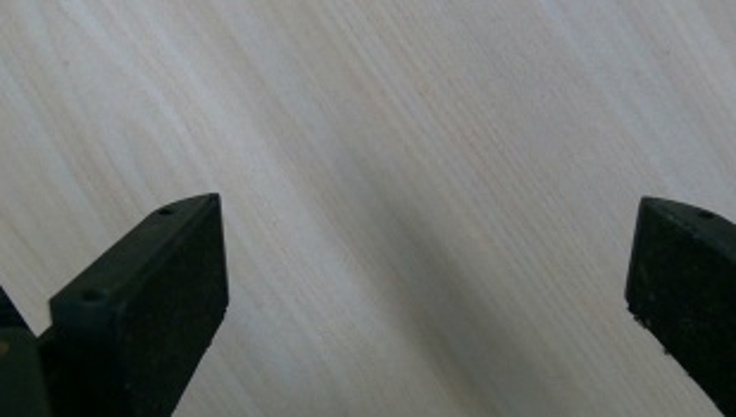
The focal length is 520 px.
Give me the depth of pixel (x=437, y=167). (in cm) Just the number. 15.9
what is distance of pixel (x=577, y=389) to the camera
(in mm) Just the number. 160
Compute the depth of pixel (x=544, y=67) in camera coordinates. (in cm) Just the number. 15.5
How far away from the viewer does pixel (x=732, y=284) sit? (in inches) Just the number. 2.9
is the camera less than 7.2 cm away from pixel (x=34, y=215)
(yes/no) No.
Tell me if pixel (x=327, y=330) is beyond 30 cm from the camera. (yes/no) No.
